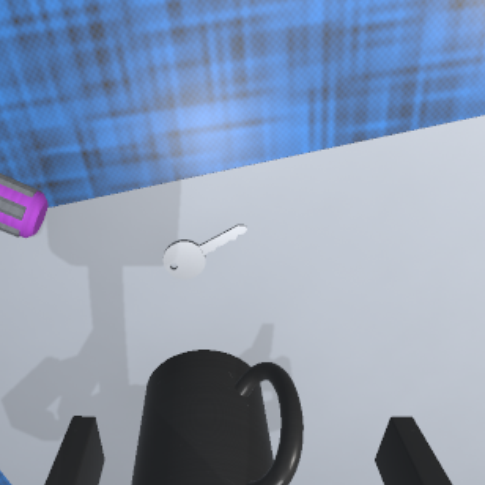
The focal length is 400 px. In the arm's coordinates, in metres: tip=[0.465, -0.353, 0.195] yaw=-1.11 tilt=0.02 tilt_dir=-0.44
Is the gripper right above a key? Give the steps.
Key: pixel (196, 254)
Going straight down, the gripper lands at: (222, 254)
Gap right in the image ≈ -0.015 m
Gap up in the image ≈ 0.002 m
Image right, in the arm's axes = (cos(yaw), sin(yaw)) = (cos(-1.11), sin(-1.11)) = (0.445, -0.896)
Image up, in the arm's axes = (-sin(yaw), cos(yaw)) = (0.896, 0.445)
Move = gap right × image right + gap up × image up = -0.015 × (0.445, -0.896) + 0.002 × (0.896, 0.445) = (-0.005, 0.014) m
New position = tip + move = (0.465, -0.353) + (-0.005, 0.014) = (0.460, -0.339) m
Length of the move = √((-0.005)² + 0.014²) = 0.015 m
Lined up (within 0.02 m)? 0.015 < 0.02, so yes
